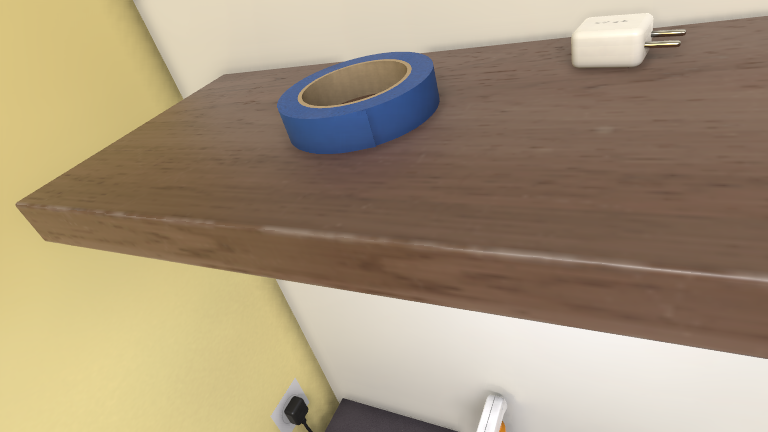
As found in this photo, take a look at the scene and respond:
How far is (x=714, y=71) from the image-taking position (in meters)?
0.265

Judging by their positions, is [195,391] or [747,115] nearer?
[747,115]

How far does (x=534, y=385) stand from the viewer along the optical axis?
66.9 cm

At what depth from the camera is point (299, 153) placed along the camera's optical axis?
1.023ft

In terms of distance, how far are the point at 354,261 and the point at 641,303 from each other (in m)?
0.124

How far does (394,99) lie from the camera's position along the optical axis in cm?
28.3

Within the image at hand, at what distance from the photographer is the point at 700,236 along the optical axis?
0.555 ft

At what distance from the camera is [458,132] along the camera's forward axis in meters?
0.281

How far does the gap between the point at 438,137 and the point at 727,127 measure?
5.63 inches

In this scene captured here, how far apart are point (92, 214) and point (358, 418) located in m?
0.724

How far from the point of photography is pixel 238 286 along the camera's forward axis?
709mm

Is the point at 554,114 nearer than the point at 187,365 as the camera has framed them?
Yes

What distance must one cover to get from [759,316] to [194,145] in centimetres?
36.3

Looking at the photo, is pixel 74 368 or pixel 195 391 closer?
pixel 74 368

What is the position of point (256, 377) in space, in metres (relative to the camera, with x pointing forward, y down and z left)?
(0.757, 0.262, 0.207)

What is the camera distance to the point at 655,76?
27.8 cm

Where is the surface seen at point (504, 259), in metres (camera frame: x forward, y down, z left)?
(0.189, 0.018, -0.049)

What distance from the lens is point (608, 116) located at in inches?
9.97

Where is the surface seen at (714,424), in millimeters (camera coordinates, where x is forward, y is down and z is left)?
(568, 254, -402)

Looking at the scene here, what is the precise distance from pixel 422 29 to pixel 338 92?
111 millimetres

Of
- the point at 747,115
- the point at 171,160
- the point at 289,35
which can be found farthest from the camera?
the point at 289,35

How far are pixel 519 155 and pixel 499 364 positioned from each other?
0.504m

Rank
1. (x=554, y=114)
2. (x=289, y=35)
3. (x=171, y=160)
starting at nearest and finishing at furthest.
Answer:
(x=554, y=114) → (x=171, y=160) → (x=289, y=35)
